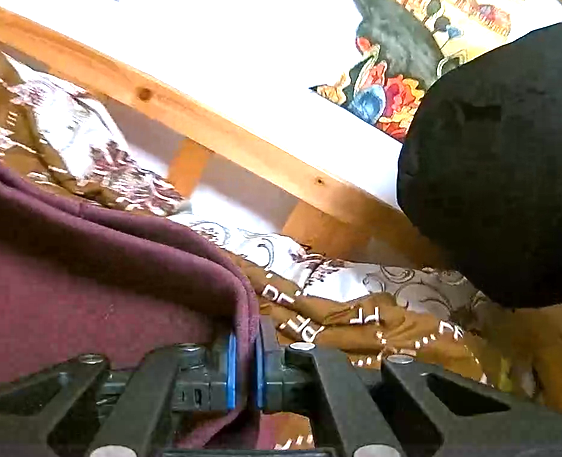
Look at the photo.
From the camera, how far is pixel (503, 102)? That's 14 inches.
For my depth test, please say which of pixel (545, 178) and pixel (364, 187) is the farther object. Pixel (364, 187) is further away.
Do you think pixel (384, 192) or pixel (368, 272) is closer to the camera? Looks like pixel (368, 272).
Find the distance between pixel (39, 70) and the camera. Looks like 25 inches.
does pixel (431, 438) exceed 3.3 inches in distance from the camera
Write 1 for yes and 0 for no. 0
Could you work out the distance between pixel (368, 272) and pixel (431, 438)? Best guess: 21 inches.
